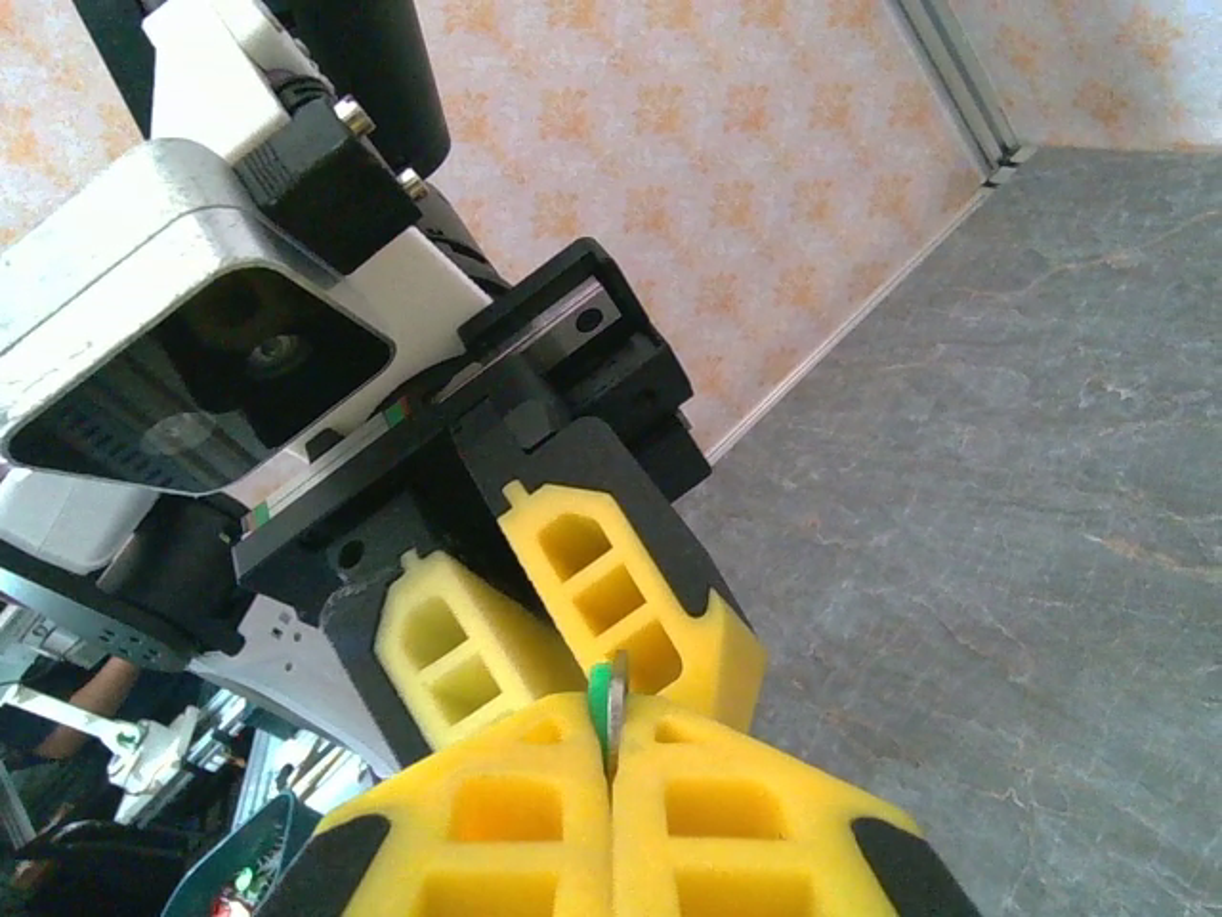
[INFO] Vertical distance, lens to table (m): 0.439
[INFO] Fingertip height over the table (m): 0.375
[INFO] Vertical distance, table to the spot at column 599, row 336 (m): 0.385
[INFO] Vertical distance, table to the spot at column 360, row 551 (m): 0.395
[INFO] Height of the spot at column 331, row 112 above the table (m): 0.446
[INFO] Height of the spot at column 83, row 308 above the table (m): 0.451
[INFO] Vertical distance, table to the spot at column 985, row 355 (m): 0.000
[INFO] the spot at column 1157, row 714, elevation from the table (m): 0.000
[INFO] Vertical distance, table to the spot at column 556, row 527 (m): 0.380
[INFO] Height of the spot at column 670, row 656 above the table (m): 0.358
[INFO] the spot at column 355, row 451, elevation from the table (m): 0.407
